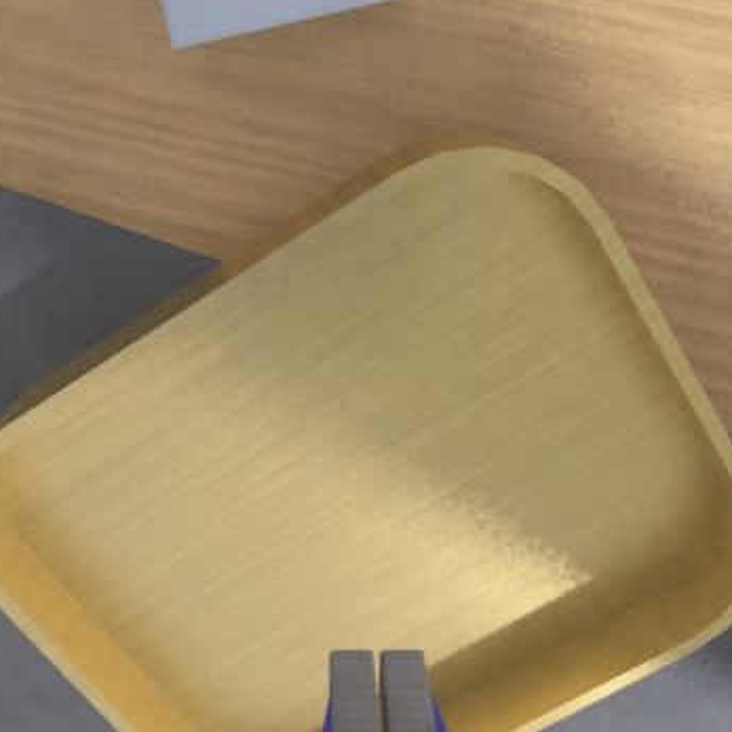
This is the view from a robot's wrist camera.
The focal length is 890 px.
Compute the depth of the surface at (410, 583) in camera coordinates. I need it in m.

0.252 m

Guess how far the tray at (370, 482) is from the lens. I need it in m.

0.239 m

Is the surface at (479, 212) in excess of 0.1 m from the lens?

Yes

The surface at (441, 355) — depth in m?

0.227 m

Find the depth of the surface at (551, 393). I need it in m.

0.233 m

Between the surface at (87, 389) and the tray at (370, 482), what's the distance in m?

0.080 m

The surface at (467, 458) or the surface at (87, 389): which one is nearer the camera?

The surface at (87, 389)

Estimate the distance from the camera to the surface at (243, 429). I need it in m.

0.230 m

